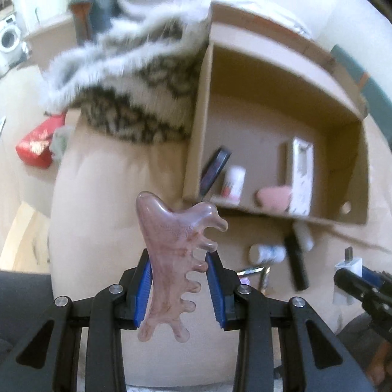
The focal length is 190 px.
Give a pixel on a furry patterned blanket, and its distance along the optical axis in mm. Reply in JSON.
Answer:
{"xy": [133, 100], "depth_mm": 205}

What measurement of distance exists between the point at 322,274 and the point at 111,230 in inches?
12.82

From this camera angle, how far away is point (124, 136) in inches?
9.65

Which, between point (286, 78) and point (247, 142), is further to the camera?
point (247, 142)

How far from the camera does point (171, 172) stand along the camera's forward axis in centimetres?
24.3

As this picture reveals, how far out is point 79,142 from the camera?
0.237 metres

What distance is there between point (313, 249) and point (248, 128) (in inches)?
8.57

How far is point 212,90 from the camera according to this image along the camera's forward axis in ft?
0.822

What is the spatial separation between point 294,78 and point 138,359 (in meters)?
0.398

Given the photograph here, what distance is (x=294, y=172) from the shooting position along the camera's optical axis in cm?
25.3

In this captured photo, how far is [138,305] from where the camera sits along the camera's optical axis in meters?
0.064

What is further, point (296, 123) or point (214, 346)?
point (296, 123)

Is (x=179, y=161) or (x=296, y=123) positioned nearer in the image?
(x=179, y=161)

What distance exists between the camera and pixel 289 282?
0.729 feet

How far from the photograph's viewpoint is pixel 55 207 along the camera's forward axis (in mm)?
195

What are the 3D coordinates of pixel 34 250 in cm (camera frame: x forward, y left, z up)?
(41.1, 51.9, -17.3)

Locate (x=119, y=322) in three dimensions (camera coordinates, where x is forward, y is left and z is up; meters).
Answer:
(0.057, 0.030, -0.051)

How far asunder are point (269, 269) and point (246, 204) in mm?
95
